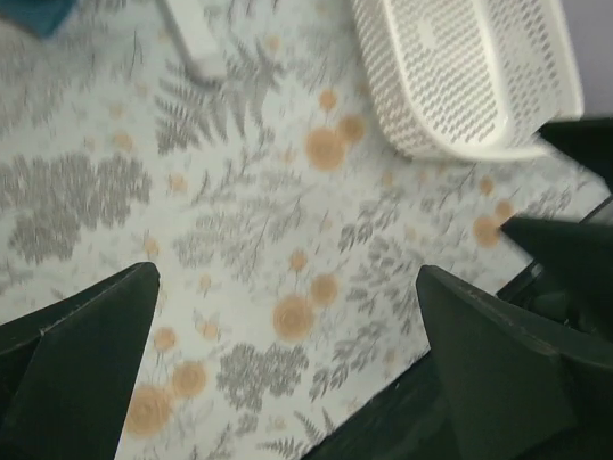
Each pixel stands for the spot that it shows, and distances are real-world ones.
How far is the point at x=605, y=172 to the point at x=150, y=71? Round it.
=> Approximately 36 cm.
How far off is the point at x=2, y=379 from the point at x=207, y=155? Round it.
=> 35 cm
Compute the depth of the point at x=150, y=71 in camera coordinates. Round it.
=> That's 40 cm.
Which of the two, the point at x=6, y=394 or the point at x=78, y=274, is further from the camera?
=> The point at x=78, y=274 is further.
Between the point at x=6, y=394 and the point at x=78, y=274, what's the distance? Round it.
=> 31 cm or so.
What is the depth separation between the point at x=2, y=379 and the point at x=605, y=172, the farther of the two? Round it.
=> Approximately 18 cm.
